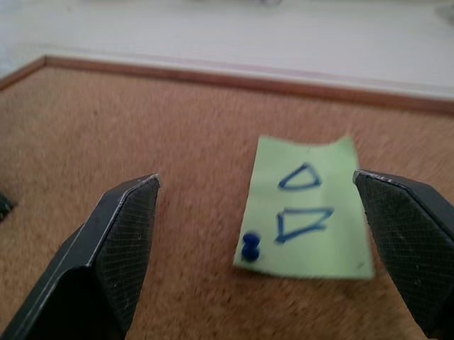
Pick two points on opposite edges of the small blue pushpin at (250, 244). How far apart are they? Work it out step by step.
Physical span: about 1.2 cm
Endpoints: (249, 261), (251, 232)
Span in the image = sqrt((251 - 249)^2 + (261 - 232)^2) = 29 px
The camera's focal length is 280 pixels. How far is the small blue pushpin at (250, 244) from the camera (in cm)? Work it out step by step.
Distance from the camera = focal length * physical span / span in the image = 280 * 1.2 / 29 = 11.6 cm
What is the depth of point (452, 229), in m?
0.061
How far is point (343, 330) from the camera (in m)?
0.093
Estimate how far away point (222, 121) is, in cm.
18.4
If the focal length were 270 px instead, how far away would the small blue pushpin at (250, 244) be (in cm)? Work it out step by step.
Distance from the camera = focal length * physical span / span in the image = 270 * 1.2 / 29 = 11.2 cm
